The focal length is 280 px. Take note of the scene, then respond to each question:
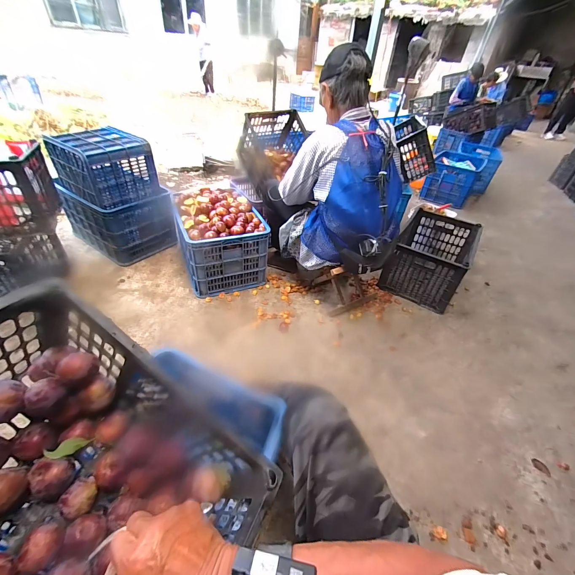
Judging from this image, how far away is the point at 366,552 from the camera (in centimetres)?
26.7

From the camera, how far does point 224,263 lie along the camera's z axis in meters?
1.261

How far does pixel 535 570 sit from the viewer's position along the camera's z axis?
695 millimetres

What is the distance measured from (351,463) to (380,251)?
2.631ft

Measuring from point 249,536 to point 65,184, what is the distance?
165.3cm

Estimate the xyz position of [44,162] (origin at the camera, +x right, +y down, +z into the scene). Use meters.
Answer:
(-1.225, -0.631, 1.413)

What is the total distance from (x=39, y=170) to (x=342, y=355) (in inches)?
67.23

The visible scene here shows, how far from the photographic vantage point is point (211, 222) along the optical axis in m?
1.251

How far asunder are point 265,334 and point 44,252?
1076mm

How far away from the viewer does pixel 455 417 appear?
1002 millimetres

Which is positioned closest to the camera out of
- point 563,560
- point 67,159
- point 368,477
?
point 368,477

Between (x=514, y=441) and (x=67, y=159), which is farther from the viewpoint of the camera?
(x=67, y=159)

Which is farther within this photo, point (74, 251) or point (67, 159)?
point (74, 251)

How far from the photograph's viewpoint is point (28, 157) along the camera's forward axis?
134.4cm

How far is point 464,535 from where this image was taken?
733 mm

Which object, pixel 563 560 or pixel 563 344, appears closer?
pixel 563 560

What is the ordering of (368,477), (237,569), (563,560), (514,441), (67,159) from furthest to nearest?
(67,159)
(514,441)
(563,560)
(368,477)
(237,569)

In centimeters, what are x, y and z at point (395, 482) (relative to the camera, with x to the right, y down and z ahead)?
(31.3, 56.4, 81.2)

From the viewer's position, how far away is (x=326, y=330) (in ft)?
3.900

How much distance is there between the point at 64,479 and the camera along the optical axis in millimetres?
477

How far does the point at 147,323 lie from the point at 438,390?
1209 mm

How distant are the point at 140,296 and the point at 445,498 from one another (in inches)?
53.46

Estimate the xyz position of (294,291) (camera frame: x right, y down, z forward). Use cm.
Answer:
(3.7, 2.0, 142.3)
